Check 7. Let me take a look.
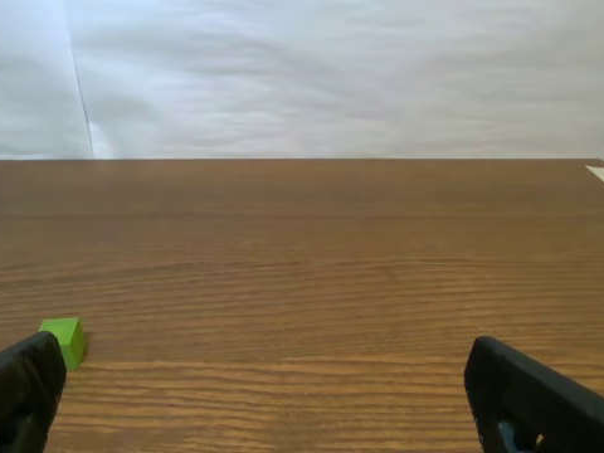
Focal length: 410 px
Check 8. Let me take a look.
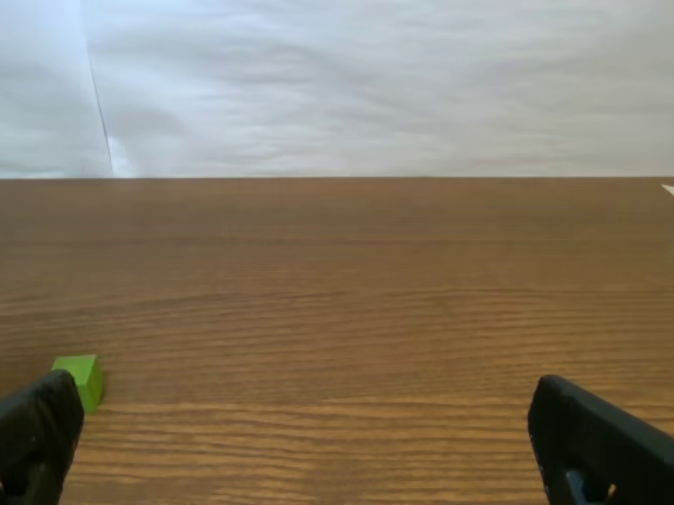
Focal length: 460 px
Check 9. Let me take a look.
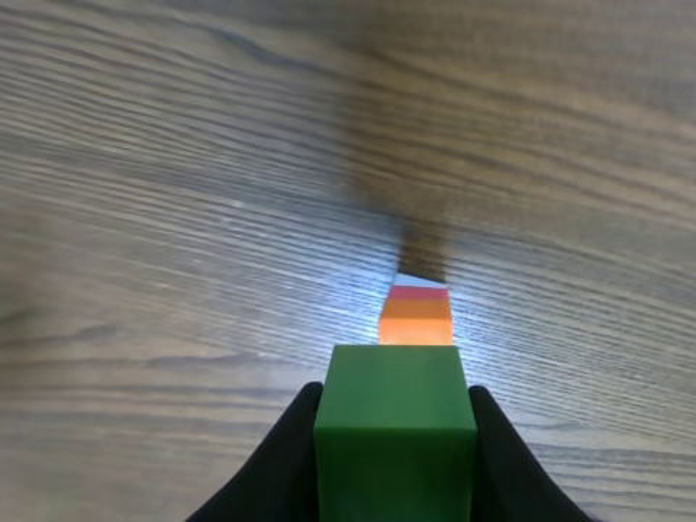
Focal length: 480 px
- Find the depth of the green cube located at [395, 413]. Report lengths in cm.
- 7 centimetres
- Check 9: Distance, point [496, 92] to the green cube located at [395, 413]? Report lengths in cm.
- 19 centimetres
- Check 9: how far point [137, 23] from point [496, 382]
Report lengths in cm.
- 25 centimetres
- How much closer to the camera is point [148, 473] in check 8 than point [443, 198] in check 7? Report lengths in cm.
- 29 centimetres
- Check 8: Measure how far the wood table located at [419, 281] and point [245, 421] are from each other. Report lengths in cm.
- 21 centimetres
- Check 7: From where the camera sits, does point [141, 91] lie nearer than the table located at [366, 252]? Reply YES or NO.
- NO
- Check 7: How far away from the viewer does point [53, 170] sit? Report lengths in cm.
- 55 centimetres
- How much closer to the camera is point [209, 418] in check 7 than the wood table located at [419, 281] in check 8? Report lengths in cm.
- 17 centimetres
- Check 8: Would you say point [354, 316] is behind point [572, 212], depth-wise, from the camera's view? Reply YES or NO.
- NO
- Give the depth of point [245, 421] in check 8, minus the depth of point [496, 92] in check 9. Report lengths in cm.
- 7 centimetres
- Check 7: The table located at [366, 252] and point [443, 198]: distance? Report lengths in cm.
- 17 centimetres
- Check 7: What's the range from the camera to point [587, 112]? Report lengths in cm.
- 66 centimetres
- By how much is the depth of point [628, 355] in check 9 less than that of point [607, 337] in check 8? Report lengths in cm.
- 16 centimetres
